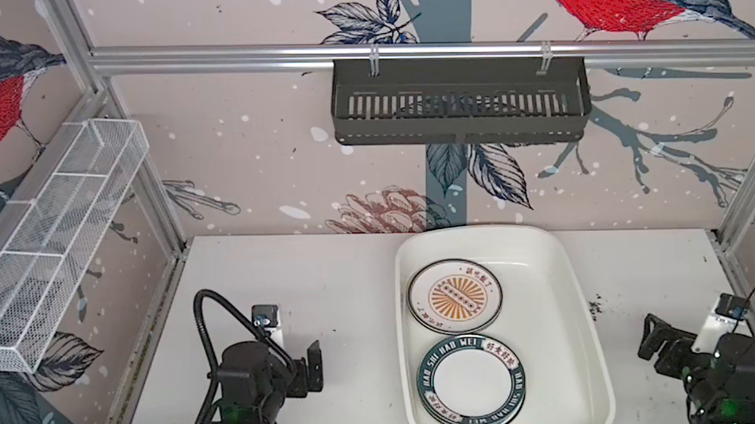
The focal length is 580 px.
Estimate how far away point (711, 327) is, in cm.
80.4
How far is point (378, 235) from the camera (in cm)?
126.6
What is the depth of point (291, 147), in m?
1.117
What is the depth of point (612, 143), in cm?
111.2
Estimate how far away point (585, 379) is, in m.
0.977
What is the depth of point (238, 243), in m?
1.239
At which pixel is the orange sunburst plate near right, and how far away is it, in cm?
(447, 295), 111.7 cm
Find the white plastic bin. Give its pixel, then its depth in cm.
(570, 405), 96.7 cm
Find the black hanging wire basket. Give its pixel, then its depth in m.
(385, 110), 1.074 m
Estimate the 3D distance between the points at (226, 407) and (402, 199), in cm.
63.5
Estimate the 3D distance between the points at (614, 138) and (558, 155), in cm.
10.7
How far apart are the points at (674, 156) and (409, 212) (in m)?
0.538
